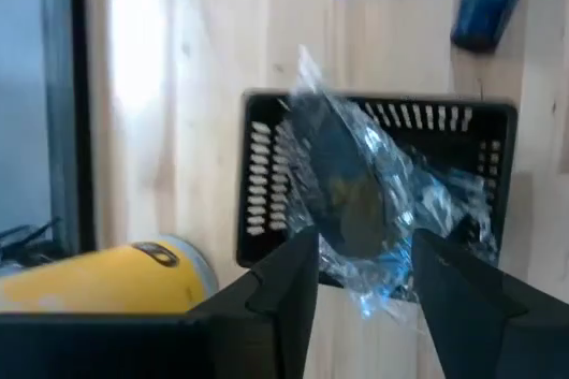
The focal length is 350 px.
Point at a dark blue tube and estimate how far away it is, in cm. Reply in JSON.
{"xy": [483, 18], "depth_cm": 19.5}
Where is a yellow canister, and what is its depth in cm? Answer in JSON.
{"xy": [100, 281], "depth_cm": 22.4}
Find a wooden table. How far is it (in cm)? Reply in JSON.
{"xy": [341, 35], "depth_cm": 24.8}
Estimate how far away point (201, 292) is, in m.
0.283
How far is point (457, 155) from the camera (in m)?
0.221
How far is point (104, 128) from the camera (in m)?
0.325
